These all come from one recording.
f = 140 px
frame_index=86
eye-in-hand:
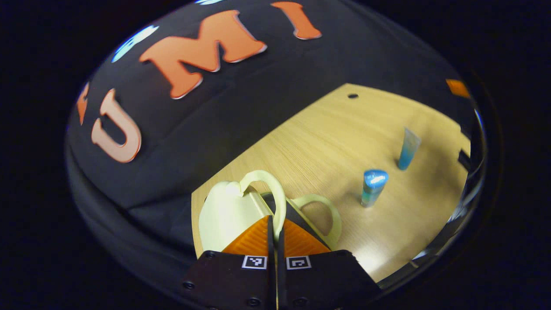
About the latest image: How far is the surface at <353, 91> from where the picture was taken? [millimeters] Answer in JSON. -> {"value_mm": 617}
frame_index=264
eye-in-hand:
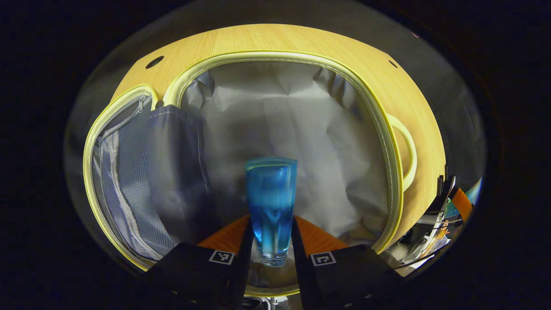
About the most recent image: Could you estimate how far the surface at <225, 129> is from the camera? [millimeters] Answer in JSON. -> {"value_mm": 177}
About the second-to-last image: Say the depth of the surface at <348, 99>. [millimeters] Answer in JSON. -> {"value_mm": 579}
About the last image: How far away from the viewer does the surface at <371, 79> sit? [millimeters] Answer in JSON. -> {"value_mm": 271}
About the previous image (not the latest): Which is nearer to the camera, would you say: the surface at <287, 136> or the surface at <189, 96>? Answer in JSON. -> {"value": "surface at <189, 96>"}
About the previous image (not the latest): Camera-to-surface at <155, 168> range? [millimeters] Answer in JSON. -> {"value_mm": 473}
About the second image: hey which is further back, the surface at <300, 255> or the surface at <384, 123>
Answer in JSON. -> {"value": "surface at <384, 123>"}
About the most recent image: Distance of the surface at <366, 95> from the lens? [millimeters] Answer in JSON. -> {"value_mm": 131}
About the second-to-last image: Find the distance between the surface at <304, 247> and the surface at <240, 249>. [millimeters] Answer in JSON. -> {"value_mm": 46}
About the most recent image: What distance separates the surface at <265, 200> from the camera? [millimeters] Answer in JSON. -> {"value_mm": 91}
